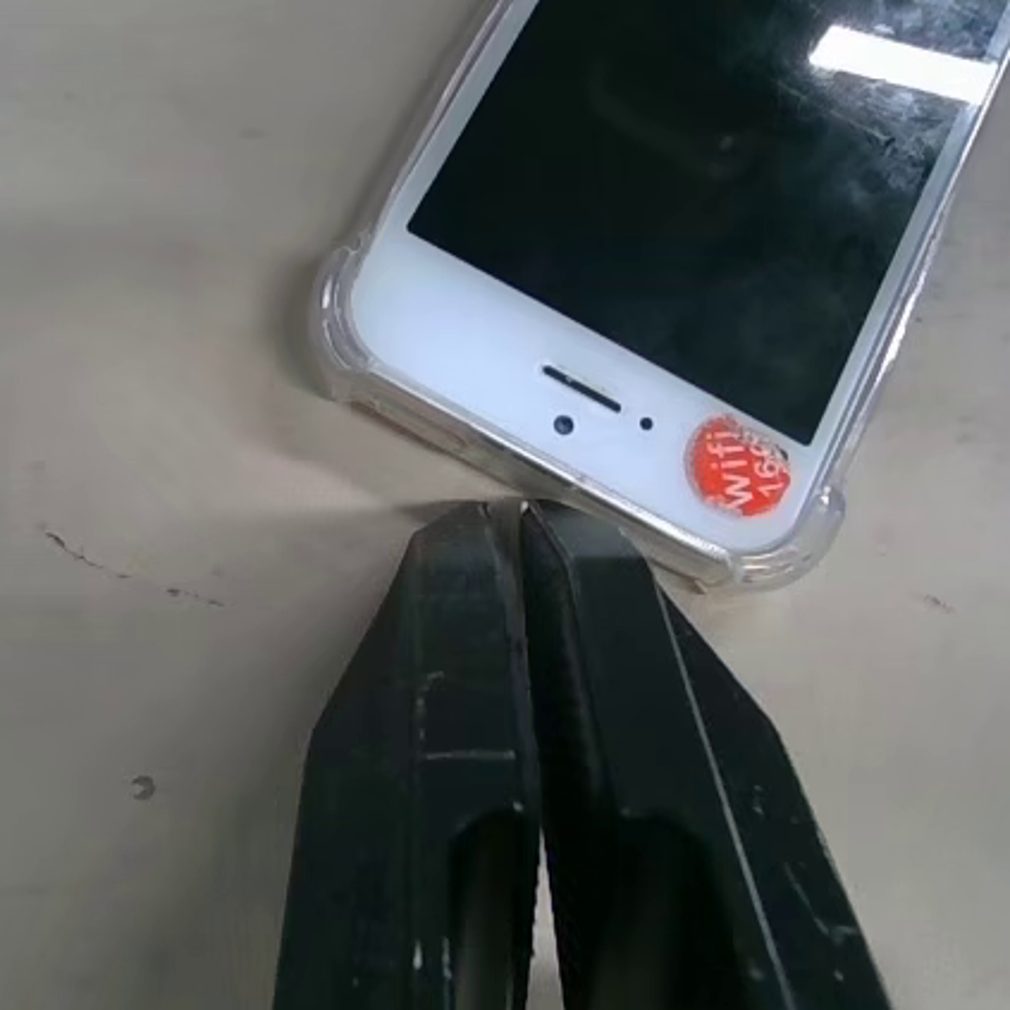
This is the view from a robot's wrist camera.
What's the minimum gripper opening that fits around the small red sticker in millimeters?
The width across the small red sticker works out to 11 mm.
